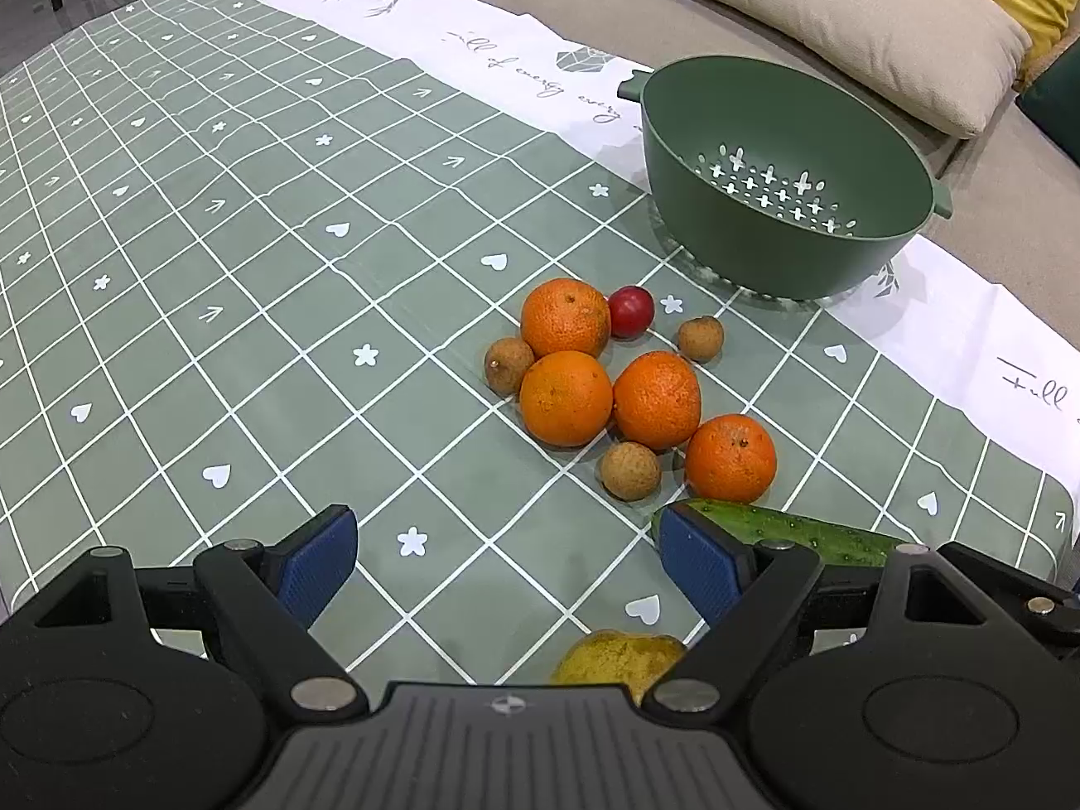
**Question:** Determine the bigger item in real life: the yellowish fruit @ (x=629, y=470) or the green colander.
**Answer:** The green colander

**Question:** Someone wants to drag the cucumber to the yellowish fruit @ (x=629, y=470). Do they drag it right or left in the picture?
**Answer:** Left

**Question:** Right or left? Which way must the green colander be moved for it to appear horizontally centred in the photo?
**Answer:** Left

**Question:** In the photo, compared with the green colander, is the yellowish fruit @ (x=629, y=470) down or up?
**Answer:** Down

